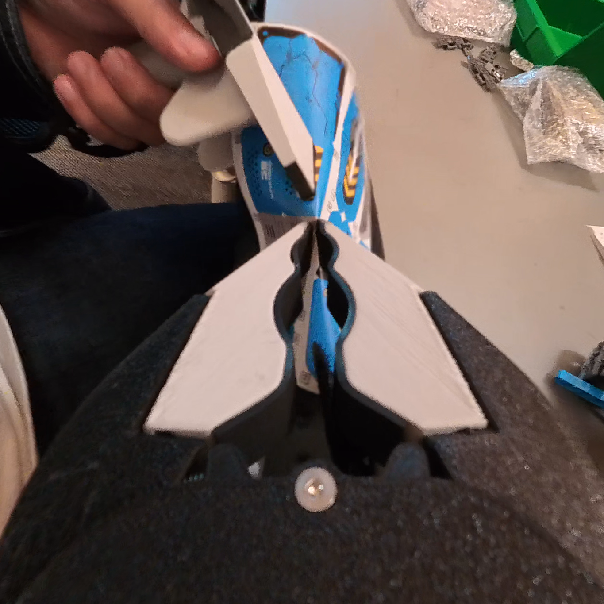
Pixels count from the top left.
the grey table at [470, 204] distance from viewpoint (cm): 31.1
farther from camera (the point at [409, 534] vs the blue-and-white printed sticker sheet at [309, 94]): blue-and-white printed sticker sheet at [309, 94]
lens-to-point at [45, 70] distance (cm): 19.3
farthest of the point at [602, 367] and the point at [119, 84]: point at [602, 367]
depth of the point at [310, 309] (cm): 14.8
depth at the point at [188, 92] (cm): 15.5
